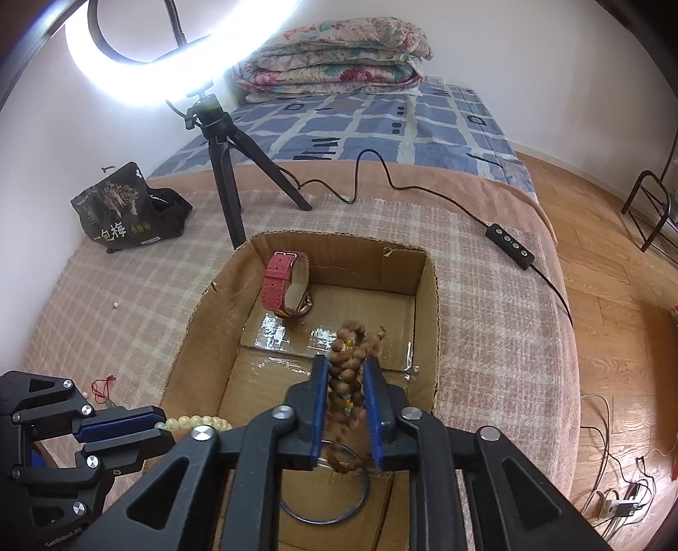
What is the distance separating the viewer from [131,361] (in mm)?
230

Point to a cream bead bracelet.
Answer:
[193, 423]

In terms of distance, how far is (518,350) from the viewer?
19.8 cm

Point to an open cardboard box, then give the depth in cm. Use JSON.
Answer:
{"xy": [428, 297], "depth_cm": 18.6}

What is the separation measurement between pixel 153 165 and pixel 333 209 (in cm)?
71.1

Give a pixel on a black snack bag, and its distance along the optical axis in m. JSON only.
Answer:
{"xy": [127, 212], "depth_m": 0.292}

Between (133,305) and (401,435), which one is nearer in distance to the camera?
(401,435)

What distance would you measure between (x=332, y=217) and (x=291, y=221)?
0.175ft

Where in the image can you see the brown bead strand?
[350,382]

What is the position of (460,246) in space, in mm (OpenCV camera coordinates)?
(137, -55, 274)

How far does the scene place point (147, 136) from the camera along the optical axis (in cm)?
52.5

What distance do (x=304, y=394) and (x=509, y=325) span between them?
215 millimetres

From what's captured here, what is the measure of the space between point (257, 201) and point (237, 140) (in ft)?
0.488

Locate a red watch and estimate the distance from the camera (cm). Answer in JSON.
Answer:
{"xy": [284, 288], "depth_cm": 19.5}

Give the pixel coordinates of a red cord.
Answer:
[102,388]

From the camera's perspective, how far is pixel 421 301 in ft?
0.677

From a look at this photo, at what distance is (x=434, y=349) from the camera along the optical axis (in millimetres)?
154

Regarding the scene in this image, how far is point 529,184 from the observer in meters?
0.369

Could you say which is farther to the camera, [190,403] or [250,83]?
[250,83]

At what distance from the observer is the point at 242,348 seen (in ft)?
0.741

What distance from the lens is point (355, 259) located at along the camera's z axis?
0.225 metres

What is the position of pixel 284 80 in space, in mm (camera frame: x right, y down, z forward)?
(-214, -805, 719)
